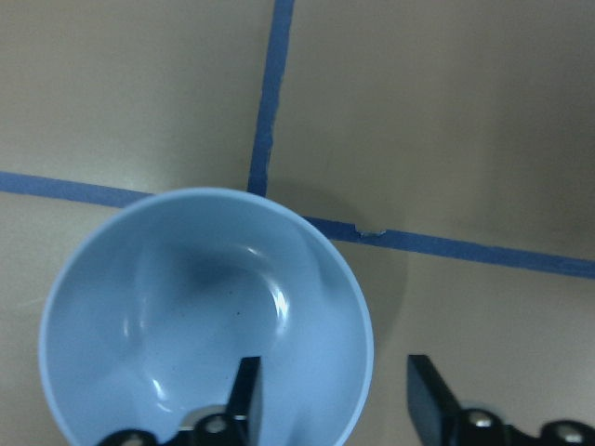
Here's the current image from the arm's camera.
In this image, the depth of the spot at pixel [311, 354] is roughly twenty-one centimetres.
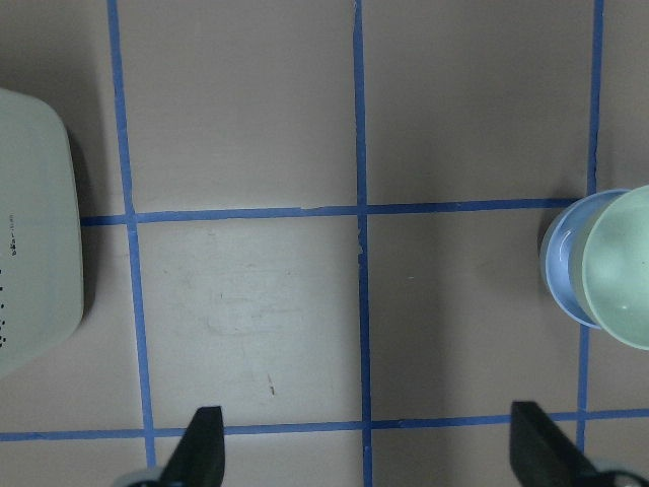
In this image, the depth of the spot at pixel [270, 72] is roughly forty-six centimetres.
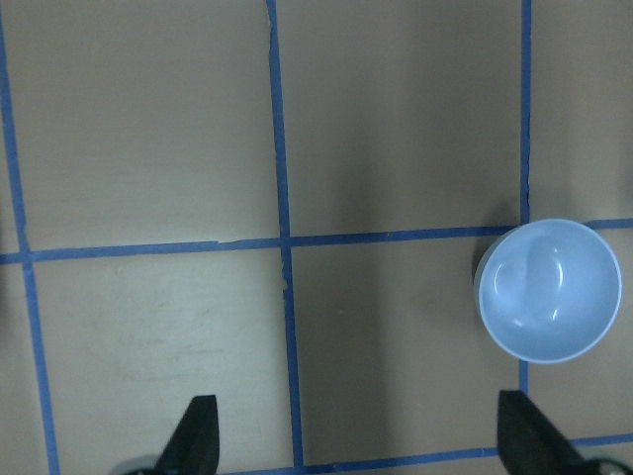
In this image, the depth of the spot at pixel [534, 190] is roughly forty-six centimetres.
